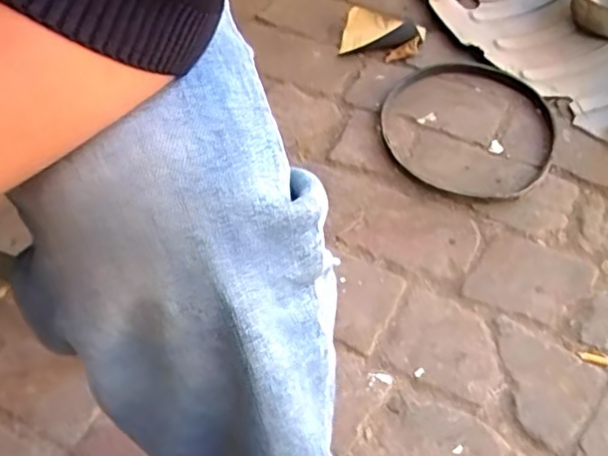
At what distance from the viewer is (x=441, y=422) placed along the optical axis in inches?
26.35

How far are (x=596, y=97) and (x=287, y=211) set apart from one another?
84.3 cm

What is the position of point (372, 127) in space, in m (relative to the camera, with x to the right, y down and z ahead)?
(0.103, -0.151, 0.923)

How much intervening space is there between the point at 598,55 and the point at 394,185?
426 mm

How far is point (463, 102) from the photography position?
0.949 metres

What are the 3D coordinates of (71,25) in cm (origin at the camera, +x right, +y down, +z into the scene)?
(-7.2, -6.3, 19.6)

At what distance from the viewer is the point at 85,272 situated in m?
0.248

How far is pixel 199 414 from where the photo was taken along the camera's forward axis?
1.034 ft

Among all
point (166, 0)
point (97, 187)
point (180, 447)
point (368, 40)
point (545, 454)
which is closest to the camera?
point (166, 0)

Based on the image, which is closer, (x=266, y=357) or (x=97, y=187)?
(x=97, y=187)

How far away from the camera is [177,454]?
0.355 m

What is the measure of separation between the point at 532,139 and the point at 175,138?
77.6 cm

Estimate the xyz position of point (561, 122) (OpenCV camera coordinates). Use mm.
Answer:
(390, -161, 919)

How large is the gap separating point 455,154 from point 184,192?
2.334ft

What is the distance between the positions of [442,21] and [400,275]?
1.635 feet

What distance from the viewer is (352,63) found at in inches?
40.31

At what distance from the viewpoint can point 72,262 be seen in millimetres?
251

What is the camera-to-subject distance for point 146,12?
208mm

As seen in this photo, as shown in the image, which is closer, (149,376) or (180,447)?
(149,376)

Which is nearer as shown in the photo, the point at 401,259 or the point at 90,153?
the point at 90,153

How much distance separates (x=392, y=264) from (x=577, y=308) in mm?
229

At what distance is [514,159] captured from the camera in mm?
886

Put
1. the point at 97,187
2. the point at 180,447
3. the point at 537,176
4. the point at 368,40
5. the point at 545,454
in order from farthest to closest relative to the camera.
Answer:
the point at 368,40 → the point at 537,176 → the point at 545,454 → the point at 180,447 → the point at 97,187
